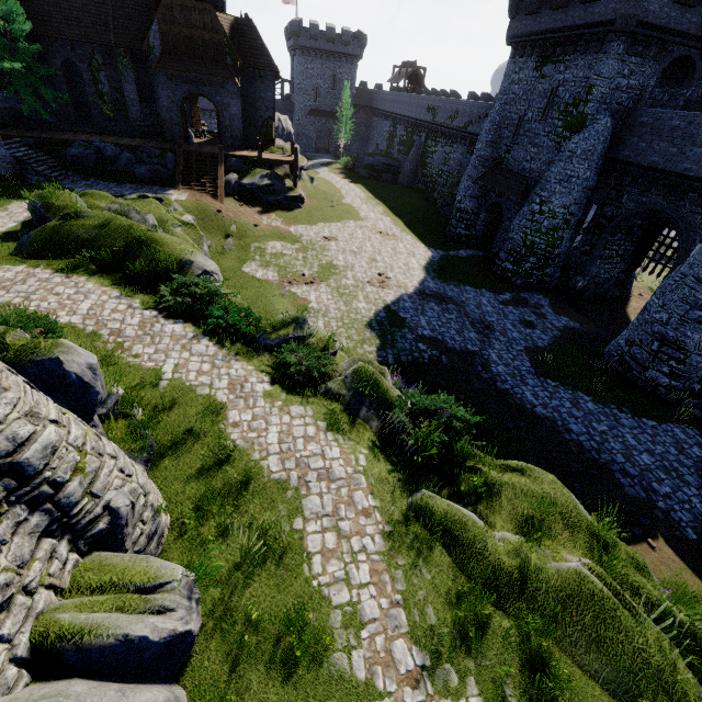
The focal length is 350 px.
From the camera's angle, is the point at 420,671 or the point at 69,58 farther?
the point at 69,58

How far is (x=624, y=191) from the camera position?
2164 centimetres

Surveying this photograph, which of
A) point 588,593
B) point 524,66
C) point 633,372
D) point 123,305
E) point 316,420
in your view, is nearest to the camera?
point 588,593

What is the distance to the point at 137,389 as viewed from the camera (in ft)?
30.3

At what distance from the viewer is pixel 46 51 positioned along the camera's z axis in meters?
26.6

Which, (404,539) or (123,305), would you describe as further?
(123,305)

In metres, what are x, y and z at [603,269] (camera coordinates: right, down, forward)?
(17.81, -5.75, 24.72)

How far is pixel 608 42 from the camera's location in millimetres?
18938

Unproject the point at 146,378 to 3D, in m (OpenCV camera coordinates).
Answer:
(-5.61, 0.77, 9.62)

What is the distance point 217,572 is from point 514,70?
3422cm

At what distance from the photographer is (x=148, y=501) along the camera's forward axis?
6.11 metres

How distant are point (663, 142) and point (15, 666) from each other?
29.6 m

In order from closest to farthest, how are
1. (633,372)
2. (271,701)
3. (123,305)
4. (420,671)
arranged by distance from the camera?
(271,701) → (420,671) → (123,305) → (633,372)

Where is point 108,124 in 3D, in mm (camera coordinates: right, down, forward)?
(-20603, -19208, 29766)

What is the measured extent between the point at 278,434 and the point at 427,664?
536cm

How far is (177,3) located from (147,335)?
28086 mm

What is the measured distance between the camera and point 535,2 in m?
22.3

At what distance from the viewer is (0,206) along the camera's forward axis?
18.7m

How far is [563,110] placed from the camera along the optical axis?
859 inches

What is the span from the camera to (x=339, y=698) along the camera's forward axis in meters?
5.30

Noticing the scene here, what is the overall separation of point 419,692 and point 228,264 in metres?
21.0

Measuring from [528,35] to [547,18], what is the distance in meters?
1.80

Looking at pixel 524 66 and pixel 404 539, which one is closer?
pixel 404 539
